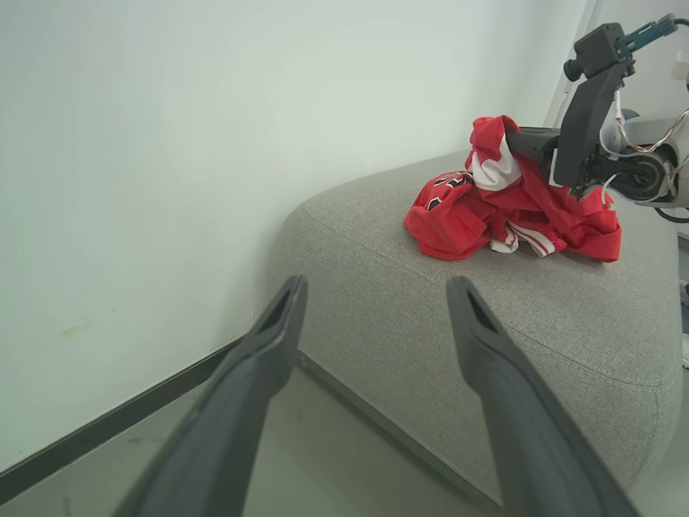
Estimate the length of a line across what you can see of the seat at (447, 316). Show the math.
True size: about 53.9 cm
Edges: (267, 259), (683, 391)
Size in pixels = sqrt((683 - 267)^2 + (391 - 259)^2) = 436 px
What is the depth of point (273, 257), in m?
0.53
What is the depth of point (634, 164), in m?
0.28
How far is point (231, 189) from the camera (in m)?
0.48
